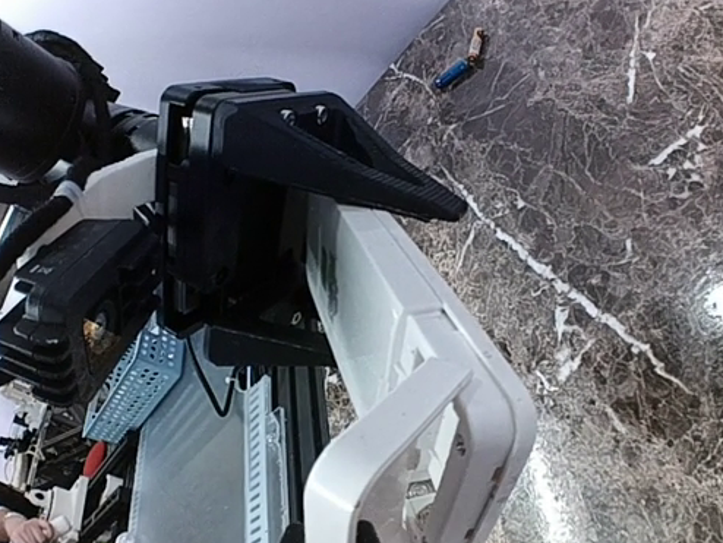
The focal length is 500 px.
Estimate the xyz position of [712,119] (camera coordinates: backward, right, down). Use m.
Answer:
(-0.225, 0.196, -0.085)

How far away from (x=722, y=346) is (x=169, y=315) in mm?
239

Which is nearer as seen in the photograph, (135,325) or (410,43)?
(135,325)

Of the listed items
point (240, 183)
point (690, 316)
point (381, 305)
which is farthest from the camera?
point (690, 316)

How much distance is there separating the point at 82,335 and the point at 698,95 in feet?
1.039

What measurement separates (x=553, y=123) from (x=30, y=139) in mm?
319

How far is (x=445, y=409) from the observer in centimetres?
9.2

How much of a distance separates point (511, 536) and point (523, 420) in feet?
0.579

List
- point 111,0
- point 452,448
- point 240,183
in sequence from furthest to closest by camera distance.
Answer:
point 111,0, point 240,183, point 452,448

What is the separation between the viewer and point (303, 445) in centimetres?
39.9

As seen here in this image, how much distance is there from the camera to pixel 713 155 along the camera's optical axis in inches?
8.58

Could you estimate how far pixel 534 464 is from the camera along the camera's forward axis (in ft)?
0.766

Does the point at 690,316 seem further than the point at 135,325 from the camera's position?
Yes

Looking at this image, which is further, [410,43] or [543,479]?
[410,43]

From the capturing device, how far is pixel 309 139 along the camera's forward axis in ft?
0.488

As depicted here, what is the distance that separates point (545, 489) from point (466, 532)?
0.504ft

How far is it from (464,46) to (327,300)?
410mm

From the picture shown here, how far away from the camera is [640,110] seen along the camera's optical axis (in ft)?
0.885

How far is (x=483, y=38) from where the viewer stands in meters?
0.455

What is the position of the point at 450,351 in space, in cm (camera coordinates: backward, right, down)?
(-9.6, 1.7, 1.6)

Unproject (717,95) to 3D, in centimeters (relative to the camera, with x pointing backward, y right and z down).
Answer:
(-22.5, 20.4, -10.0)

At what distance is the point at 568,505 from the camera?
20.8 centimetres

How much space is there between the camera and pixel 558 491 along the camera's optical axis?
0.216 m
